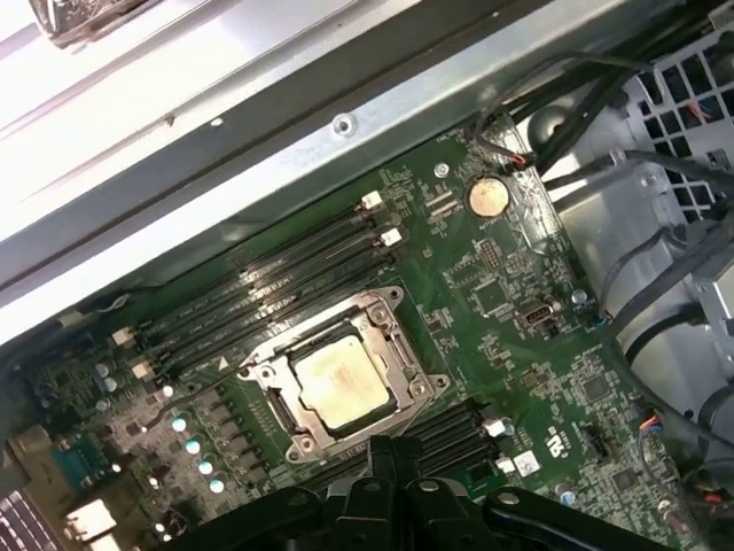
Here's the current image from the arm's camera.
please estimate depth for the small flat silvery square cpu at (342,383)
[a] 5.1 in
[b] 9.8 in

[b] 9.8 in

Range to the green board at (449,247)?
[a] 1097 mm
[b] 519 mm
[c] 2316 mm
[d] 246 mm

[d] 246 mm

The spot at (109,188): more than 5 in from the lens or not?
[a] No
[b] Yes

[a] No

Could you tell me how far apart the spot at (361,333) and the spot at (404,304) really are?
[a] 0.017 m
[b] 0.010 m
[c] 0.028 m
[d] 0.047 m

[c] 0.028 m

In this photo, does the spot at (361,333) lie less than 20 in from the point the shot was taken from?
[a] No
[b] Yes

[b] Yes

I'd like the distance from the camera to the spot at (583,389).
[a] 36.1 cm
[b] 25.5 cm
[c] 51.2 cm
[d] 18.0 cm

[b] 25.5 cm

